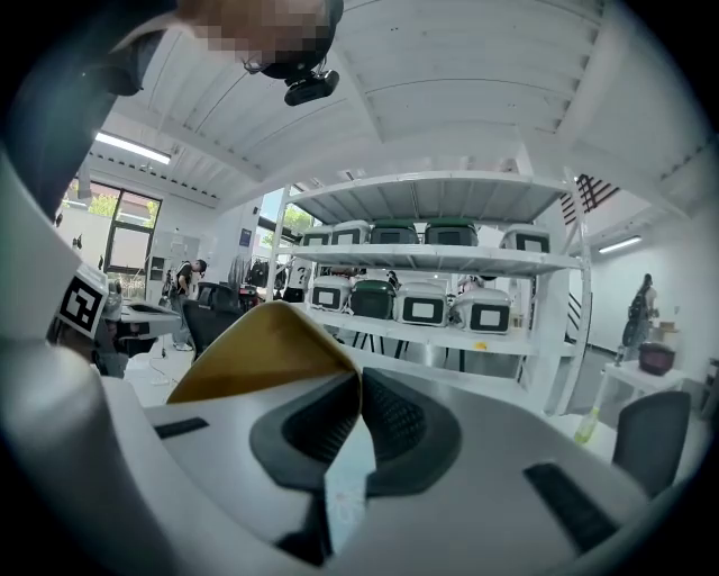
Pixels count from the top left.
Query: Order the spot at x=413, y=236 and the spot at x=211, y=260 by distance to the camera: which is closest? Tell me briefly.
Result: Should be the spot at x=413, y=236.
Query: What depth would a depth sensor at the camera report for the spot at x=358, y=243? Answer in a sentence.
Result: The camera is 43 inches from the spot at x=358, y=243.
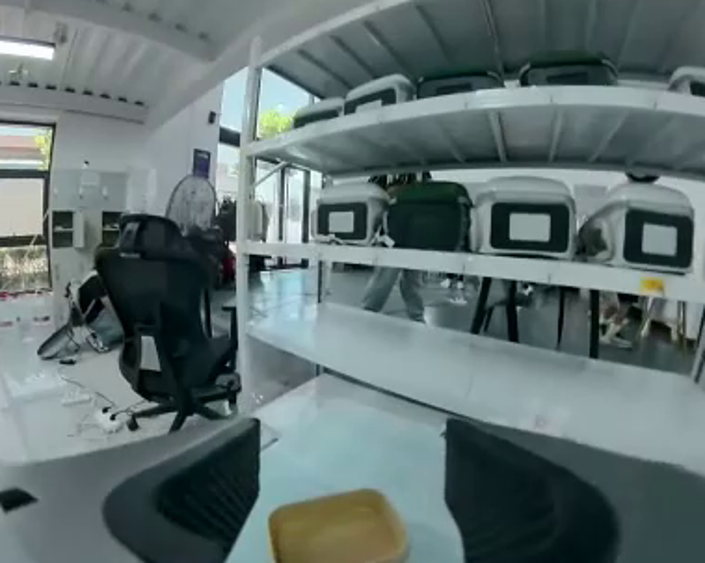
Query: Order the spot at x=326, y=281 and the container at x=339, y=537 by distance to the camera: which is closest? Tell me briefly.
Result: Should be the container at x=339, y=537.
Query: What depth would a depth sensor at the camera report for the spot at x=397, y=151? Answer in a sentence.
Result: The camera is 43 inches from the spot at x=397, y=151.
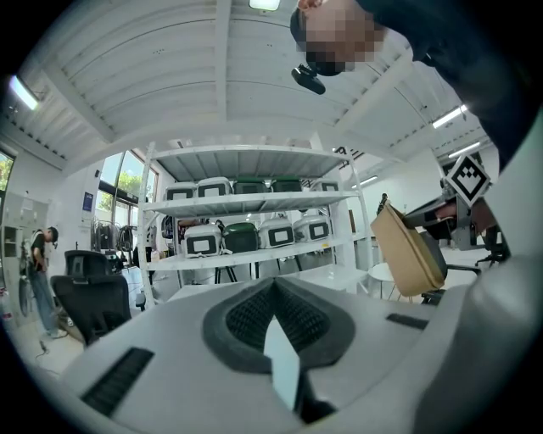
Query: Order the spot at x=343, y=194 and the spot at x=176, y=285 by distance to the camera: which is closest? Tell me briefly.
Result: Should be the spot at x=343, y=194.
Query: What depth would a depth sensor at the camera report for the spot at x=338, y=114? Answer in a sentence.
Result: The camera is 64 inches from the spot at x=338, y=114.
